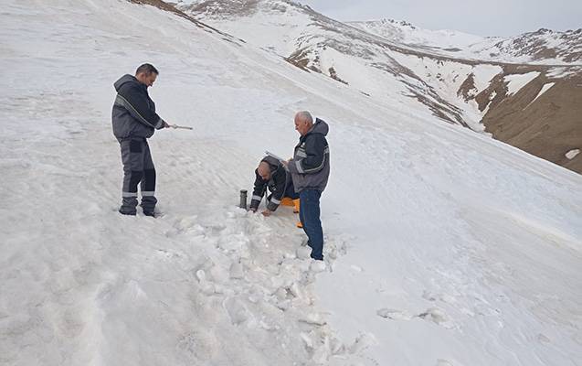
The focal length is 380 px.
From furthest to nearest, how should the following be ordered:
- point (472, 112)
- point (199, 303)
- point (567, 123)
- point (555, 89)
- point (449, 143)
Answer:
point (472, 112) → point (555, 89) → point (567, 123) → point (449, 143) → point (199, 303)

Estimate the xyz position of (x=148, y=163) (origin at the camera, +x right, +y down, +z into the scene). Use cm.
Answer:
(-228, -31, 604)

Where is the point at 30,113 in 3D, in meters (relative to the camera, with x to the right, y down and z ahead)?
(-6.73, -1.81, 9.76)

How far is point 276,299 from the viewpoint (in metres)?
4.81

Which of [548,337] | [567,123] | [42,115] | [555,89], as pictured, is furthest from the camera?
[555,89]

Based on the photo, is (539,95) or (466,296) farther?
(539,95)

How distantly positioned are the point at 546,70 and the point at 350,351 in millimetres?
95821

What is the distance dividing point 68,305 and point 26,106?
8715mm

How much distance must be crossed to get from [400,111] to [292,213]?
1973 centimetres

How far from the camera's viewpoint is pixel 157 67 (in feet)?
63.7

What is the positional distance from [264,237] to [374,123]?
13.5 meters

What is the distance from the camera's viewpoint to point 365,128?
16703mm

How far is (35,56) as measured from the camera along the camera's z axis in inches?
628

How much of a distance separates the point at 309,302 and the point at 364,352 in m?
0.96

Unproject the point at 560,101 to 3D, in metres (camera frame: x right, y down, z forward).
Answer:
(44.23, -13.42, 61.97)

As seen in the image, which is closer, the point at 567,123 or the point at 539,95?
the point at 567,123

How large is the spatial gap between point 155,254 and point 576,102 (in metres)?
73.2

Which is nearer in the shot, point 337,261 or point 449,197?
point 337,261

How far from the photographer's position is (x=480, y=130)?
6600 centimetres

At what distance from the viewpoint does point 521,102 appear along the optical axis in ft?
233

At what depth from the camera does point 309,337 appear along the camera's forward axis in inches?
171

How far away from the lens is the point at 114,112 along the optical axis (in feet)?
18.5

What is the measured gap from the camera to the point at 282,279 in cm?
523
